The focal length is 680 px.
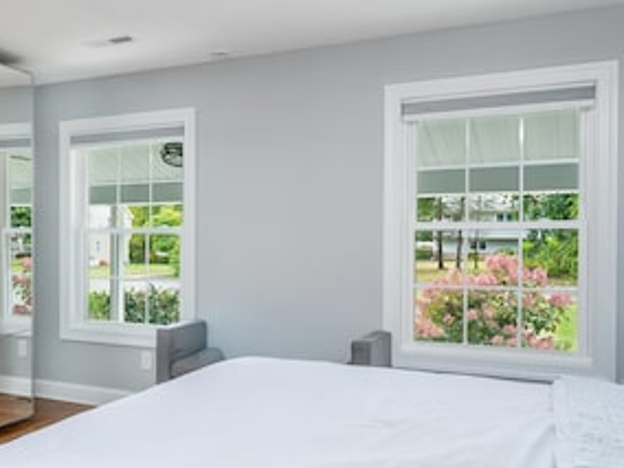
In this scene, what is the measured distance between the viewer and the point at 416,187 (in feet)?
14.0

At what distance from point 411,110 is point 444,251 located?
87 cm

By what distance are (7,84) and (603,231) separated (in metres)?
3.71

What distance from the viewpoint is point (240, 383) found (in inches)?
101

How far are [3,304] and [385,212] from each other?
2.58 metres

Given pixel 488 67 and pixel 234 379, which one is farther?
pixel 488 67

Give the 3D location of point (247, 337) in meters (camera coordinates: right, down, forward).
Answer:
(-0.46, 0.70, 4.54)

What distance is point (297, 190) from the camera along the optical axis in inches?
175

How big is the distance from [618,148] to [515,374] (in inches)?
52.1

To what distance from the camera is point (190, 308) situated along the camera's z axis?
469 centimetres

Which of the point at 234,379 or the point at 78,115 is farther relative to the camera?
the point at 78,115

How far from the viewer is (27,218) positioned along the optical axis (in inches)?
179

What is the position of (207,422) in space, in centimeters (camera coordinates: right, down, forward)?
(-32, 57, 199)

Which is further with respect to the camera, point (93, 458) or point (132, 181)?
point (132, 181)

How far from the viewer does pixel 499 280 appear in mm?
4181

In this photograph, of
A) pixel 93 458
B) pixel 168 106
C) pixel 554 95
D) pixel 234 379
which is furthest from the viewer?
pixel 168 106

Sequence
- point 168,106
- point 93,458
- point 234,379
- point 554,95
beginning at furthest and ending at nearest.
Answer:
point 168,106 → point 554,95 → point 234,379 → point 93,458

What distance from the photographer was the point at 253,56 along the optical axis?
4.54m

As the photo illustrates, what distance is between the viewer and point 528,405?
2.40 metres

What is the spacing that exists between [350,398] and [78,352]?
3.21 meters

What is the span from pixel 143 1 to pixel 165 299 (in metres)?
2.23

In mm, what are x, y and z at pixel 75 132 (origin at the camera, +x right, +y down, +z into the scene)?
(-1803, -768, 4939)

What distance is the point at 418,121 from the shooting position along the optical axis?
4.25 metres
